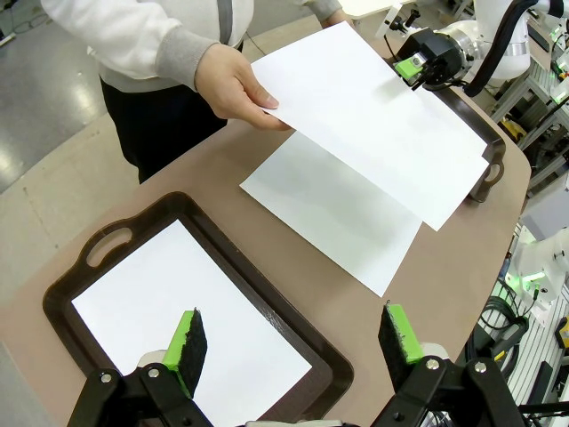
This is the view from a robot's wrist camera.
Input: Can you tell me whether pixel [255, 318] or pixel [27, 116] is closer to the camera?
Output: Pixel [255, 318]
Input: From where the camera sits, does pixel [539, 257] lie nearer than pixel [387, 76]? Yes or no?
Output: No
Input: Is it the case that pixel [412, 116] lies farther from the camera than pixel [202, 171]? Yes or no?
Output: No
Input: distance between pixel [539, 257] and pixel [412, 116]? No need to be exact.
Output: Approx. 624 millimetres
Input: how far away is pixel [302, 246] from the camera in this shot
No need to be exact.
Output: Approx. 507 millimetres
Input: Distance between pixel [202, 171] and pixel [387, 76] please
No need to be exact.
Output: Approx. 334 millimetres
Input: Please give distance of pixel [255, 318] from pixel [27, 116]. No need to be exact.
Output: Approx. 2028 millimetres
